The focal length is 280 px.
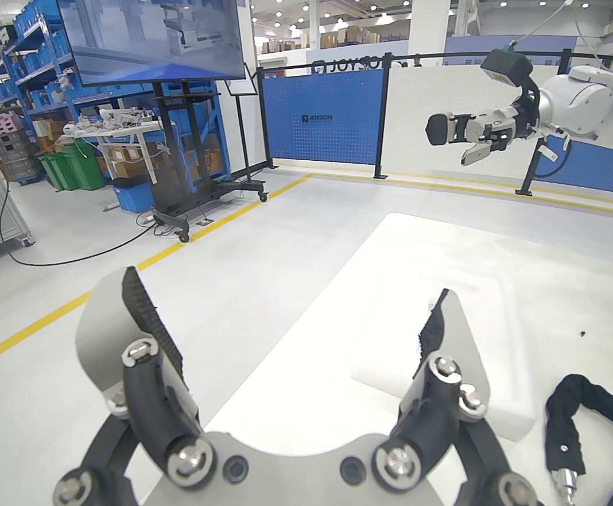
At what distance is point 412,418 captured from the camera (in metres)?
0.068

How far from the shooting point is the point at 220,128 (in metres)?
3.006

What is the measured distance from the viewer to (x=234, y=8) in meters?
2.228

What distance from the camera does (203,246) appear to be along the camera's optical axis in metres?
1.952

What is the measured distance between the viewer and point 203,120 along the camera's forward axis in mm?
2746

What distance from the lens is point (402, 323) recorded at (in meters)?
0.397

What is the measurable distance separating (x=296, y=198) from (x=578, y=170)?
246.9 centimetres

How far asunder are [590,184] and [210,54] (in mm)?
3297

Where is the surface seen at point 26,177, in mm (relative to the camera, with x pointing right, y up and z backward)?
(-4282, 1188, -3903)

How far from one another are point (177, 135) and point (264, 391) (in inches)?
99.33

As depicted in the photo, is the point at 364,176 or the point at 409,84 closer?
the point at 409,84

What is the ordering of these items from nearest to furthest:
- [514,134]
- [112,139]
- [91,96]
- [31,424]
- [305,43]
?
[514,134] < [31,424] < [112,139] < [91,96] < [305,43]

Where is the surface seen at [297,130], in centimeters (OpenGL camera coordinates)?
(-11.9, 150.5, -349.8)

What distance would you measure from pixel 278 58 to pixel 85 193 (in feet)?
9.987

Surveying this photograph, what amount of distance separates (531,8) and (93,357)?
16.132 ft

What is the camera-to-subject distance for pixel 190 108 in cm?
218.2

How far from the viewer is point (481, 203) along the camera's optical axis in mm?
2500

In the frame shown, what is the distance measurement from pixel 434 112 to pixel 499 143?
2.725 m

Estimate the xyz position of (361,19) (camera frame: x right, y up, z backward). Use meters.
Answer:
(0.851, 3.579, -4.361)

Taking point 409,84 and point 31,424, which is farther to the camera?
point 409,84

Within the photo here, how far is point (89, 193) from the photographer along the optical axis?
327.8 cm

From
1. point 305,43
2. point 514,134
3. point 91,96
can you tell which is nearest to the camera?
point 514,134

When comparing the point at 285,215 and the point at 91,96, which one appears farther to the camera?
the point at 91,96
